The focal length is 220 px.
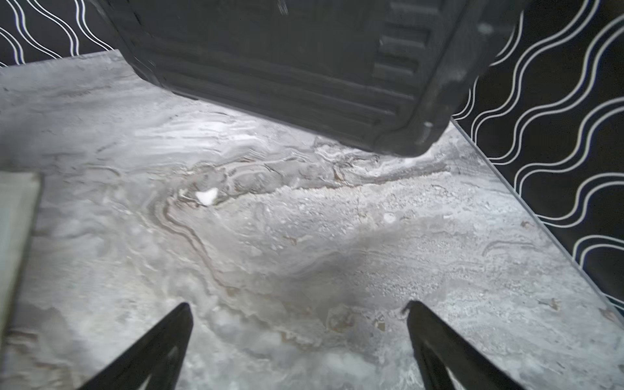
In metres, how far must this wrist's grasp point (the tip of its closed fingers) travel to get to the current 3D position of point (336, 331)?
0.081

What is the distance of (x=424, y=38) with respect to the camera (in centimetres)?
14.2

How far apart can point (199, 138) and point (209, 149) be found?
24 mm

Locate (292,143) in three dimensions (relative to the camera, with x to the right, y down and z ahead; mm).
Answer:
(-11, -52, 253)

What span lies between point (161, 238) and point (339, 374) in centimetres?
17.7

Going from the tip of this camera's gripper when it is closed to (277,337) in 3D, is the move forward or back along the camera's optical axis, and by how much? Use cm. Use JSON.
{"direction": "forward", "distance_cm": 6.2}

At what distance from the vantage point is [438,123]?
0.599 ft

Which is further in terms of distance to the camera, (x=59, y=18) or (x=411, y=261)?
(x=59, y=18)

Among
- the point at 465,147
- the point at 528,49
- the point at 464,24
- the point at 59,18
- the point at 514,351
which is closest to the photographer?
the point at 464,24

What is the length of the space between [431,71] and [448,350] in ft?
0.519

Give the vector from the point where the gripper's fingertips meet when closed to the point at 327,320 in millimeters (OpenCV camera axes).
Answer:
(18, 39, 67)

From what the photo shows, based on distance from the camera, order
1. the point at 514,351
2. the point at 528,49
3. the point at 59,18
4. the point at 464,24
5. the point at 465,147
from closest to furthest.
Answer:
the point at 464,24 < the point at 514,351 < the point at 528,49 < the point at 465,147 < the point at 59,18

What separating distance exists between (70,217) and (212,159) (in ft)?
0.456

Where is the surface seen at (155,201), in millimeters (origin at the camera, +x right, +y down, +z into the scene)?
(-146, 10, 217)

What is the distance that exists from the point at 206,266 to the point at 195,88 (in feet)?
0.616

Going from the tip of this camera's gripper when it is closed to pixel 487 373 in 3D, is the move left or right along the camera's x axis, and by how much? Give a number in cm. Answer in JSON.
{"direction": "right", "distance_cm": 5.1}

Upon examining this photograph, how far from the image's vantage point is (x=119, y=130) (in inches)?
10.67

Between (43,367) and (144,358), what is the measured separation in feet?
0.569

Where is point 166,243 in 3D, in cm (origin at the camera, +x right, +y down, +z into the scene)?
(-12.2, 4.3, 19.4)

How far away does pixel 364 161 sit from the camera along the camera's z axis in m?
0.239

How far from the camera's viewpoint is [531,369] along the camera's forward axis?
0.478 ft

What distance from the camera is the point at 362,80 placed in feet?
0.578

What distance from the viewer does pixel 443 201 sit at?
0.213 meters

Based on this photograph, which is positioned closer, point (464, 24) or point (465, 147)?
point (464, 24)

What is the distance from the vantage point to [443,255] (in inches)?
7.30

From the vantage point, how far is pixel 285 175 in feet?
0.754

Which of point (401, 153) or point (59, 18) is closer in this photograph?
point (401, 153)
